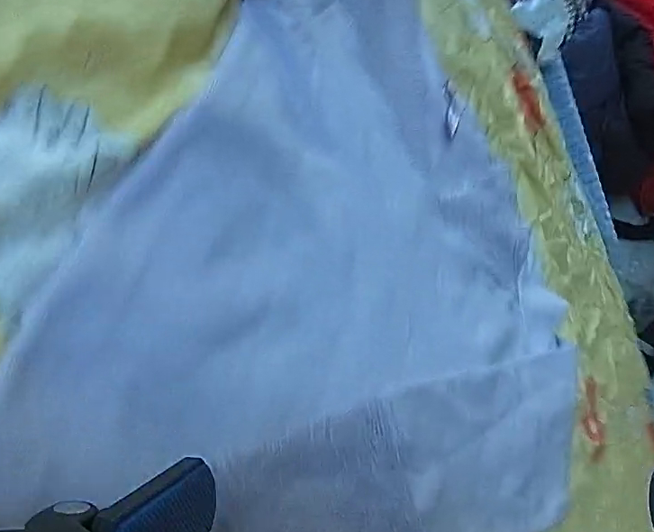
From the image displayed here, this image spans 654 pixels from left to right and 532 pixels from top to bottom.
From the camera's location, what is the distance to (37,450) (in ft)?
0.448

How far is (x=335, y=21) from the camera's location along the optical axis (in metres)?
0.322

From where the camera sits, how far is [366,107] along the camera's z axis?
0.326m

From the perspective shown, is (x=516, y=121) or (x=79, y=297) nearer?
(x=79, y=297)

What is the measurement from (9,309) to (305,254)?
125 mm

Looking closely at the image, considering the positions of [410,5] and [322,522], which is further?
[410,5]

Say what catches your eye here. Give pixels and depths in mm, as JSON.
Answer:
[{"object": "pale lilac garment", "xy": [299, 245], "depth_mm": 247}]

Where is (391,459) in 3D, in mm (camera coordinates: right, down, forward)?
(24, 76, 258)

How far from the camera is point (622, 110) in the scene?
1564 millimetres

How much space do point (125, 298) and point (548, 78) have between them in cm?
91.9

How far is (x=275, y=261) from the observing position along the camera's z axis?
0.232 metres

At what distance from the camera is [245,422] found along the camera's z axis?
198 mm

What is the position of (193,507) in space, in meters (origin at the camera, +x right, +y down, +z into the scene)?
(-0.028, 0.048, 0.130)

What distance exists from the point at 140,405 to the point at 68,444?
26mm

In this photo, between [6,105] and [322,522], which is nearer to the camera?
[6,105]

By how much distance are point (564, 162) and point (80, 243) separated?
70.6cm

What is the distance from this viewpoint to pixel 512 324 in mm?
430

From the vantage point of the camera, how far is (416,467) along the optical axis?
27.5cm
